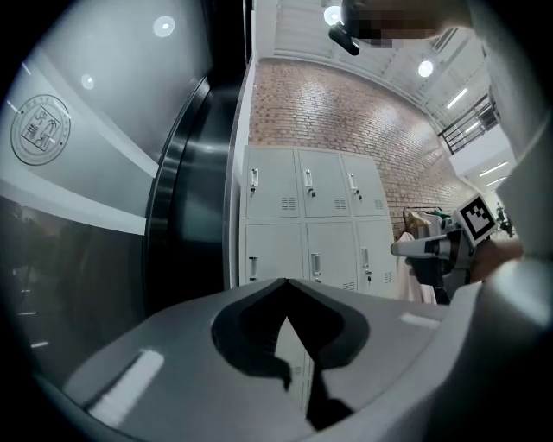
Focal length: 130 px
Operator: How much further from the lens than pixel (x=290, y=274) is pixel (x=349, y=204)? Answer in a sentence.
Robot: Compared with pixel (x=290, y=274), pixel (x=349, y=204) is farther from the lens by 10.2cm.
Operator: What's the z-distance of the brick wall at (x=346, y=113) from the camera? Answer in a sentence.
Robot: The camera is separated from the brick wall at (x=346, y=113) by 142.7cm.
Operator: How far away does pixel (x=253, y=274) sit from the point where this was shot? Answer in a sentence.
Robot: From the lens, pixel (x=253, y=274) is about 56.3cm away.
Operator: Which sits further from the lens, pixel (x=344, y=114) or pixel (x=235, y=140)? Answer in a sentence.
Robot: Comparing how far pixel (x=235, y=140) and pixel (x=344, y=114) are from the camera, the farther is pixel (x=344, y=114).
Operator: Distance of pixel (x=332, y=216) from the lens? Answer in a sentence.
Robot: From the lens, pixel (x=332, y=216) is about 65.5cm away.
